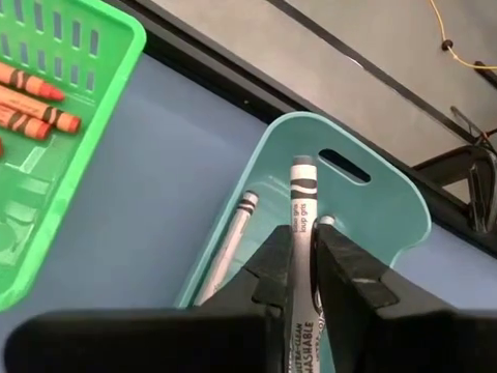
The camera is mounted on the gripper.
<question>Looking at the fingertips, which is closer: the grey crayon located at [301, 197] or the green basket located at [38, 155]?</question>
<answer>grey crayon</answer>
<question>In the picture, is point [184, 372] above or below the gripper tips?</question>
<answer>below</answer>
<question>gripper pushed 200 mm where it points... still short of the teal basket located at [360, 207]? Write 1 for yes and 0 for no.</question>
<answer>0</answer>
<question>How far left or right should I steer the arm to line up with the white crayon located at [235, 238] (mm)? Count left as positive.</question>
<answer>+26</answer>
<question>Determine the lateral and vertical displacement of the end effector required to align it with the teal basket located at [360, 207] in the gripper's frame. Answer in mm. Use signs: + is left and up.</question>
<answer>(-39, -26)</answer>
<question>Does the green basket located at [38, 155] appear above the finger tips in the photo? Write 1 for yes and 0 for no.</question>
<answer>1</answer>
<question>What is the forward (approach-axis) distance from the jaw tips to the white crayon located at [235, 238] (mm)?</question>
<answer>16</answer>
